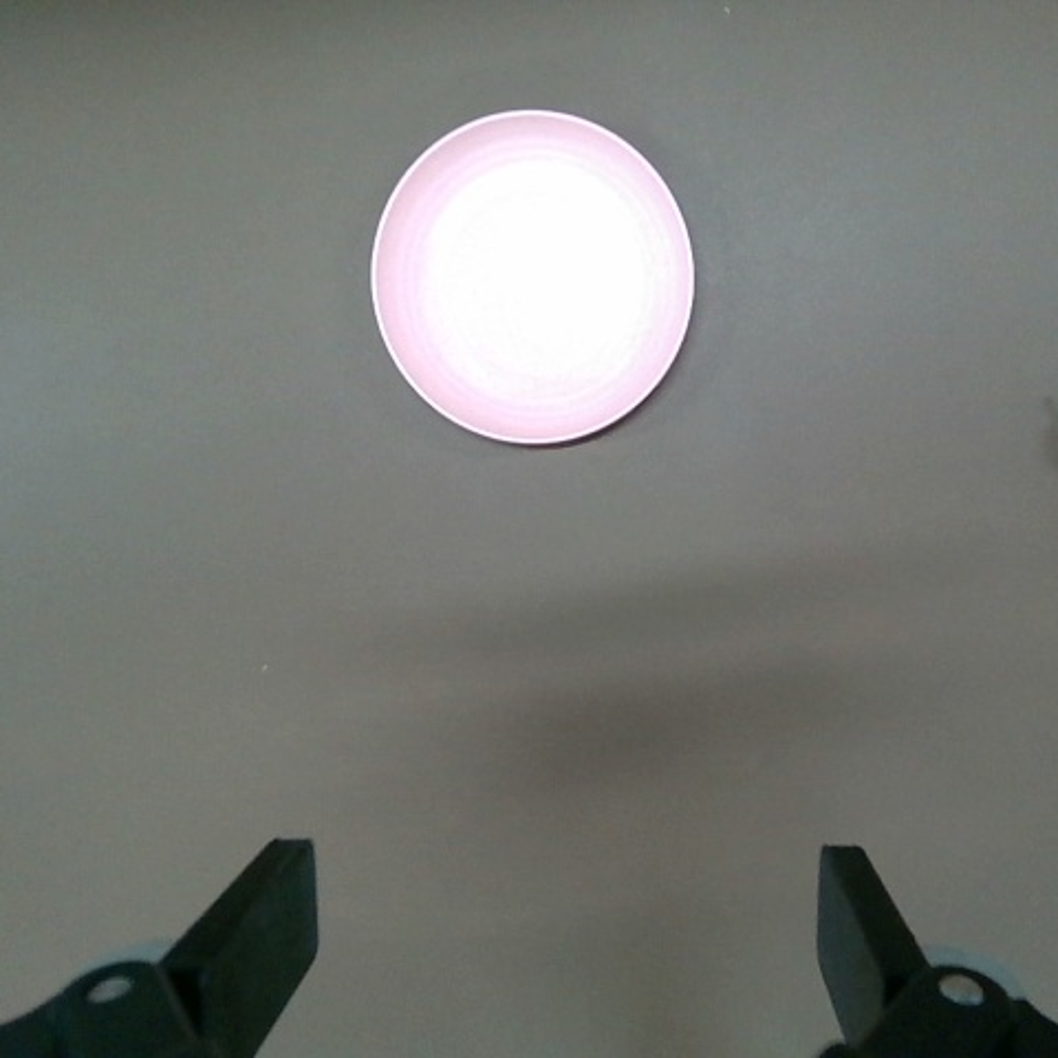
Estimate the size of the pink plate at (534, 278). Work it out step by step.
True span ~ 19.9 cm
Edges: (532, 111), (532, 444)
Span in the image = 444 - 111 = 333 px
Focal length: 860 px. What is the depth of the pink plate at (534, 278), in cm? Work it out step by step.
Distance from the camera = focal length * true span / span in the image = 860 * 19.9 / 333 = 51.4 cm
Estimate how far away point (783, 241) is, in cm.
53.4
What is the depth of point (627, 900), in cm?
60.4
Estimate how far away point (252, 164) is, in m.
0.538
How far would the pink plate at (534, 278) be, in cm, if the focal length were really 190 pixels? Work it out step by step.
Distance from the camera = focal length * true span / span in the image = 190 * 19.9 / 333 = 11.4 cm
